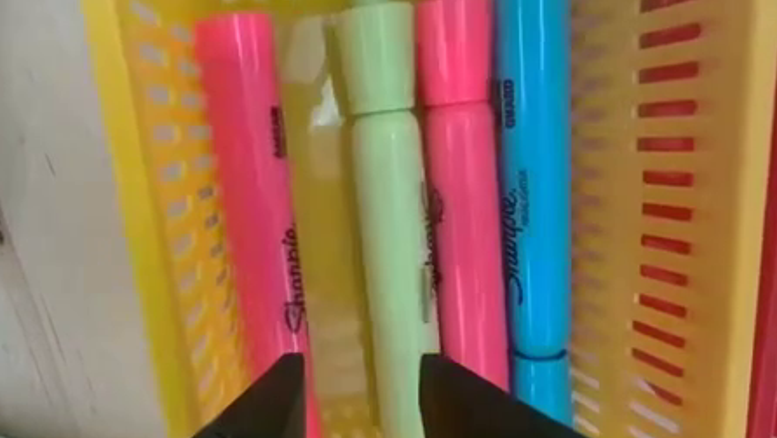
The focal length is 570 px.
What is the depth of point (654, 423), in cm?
13.5
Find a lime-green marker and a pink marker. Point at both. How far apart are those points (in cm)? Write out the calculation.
Lime-green marker: pixel (378, 21), depth ≈ 12.2 cm
Pink marker: pixel (230, 35), depth ≈ 12.2 cm
Offset across the image ≈ 3.2 cm
Depth offset = 12.2 − 12.2 = 0.0 cm
Distance = √(offset across the image² + depth offset²) = √(3.2² + 0.0²) = 3.2 cm
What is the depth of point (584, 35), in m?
0.13
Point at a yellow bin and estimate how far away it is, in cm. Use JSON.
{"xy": [676, 16], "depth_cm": 10.9}
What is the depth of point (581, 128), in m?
0.14
